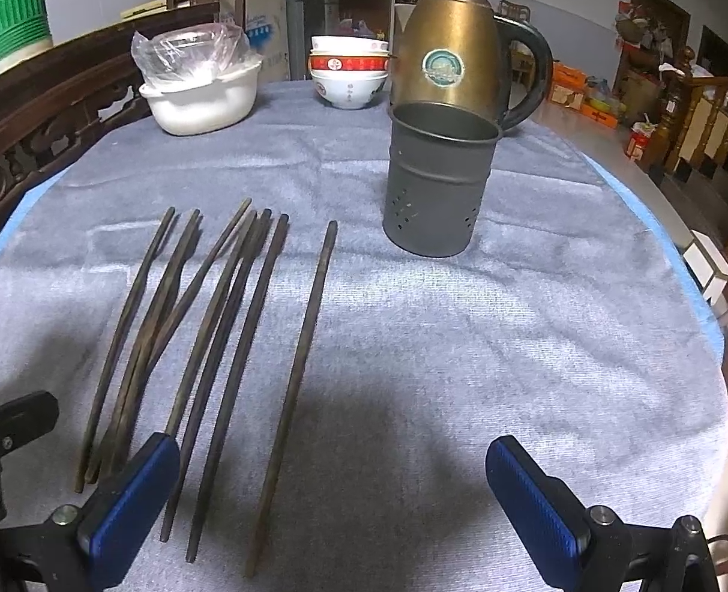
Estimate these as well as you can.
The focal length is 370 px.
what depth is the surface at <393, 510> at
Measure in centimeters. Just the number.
15.6
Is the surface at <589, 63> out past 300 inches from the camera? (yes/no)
No.
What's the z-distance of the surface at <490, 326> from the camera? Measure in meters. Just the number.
0.239
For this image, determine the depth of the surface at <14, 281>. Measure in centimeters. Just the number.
24.0
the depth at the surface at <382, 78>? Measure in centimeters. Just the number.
47.8
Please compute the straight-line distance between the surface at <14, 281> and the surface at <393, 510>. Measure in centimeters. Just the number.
38.7
